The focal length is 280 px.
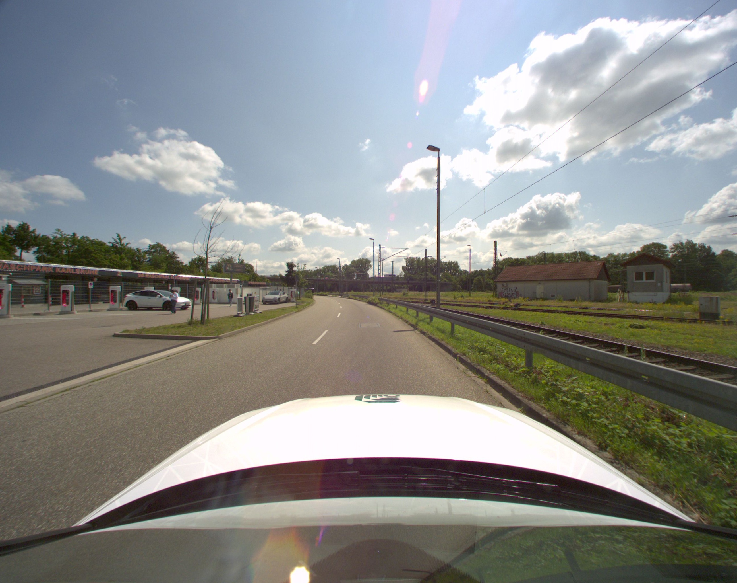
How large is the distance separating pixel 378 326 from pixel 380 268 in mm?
24091

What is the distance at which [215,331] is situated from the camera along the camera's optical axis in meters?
10.4

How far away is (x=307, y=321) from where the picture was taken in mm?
14836

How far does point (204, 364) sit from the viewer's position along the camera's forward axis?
6137 mm

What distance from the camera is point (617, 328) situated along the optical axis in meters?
11.1

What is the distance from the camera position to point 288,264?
40.0 m

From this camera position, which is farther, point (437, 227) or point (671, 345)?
point (437, 227)

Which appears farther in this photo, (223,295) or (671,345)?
(223,295)

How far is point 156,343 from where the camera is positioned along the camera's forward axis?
8612 mm

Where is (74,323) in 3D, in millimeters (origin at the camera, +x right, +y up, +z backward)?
(-14620, -1632, -13481)

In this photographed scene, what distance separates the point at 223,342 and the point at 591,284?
50914mm

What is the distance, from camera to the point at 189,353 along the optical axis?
7320 millimetres

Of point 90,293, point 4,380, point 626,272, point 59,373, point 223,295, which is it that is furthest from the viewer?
point 626,272

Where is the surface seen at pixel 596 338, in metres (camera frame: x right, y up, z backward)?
(7.27, -1.57, -8.98)

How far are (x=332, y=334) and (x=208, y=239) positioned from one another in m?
7.35

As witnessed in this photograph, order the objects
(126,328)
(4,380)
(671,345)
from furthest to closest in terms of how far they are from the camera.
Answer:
(126,328) > (671,345) > (4,380)

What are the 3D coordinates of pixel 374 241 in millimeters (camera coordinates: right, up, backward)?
(74, 8070, -46345)

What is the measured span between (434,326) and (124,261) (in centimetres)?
8453

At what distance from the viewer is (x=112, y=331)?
35.7ft

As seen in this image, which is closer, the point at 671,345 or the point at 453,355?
the point at 453,355

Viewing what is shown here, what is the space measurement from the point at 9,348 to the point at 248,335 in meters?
5.97

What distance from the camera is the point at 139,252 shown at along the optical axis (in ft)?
234

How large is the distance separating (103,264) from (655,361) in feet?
260
